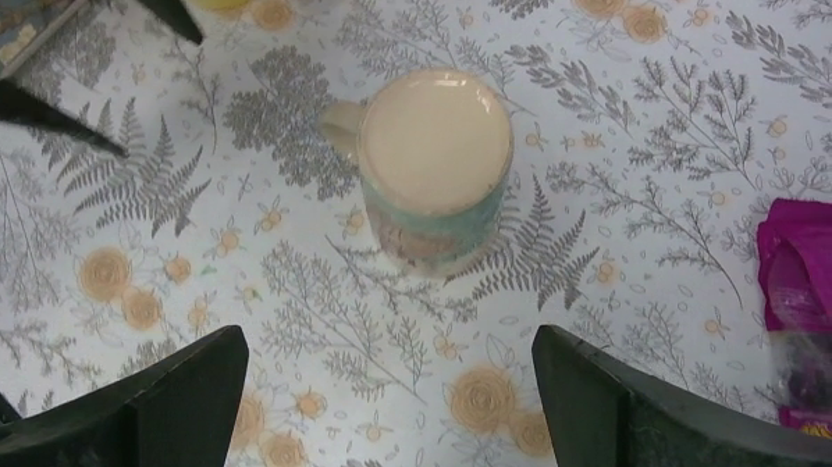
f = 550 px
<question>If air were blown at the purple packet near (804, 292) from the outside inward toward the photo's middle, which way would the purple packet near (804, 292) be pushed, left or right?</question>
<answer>left</answer>
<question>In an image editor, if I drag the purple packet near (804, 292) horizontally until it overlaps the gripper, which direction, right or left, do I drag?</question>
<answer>left</answer>
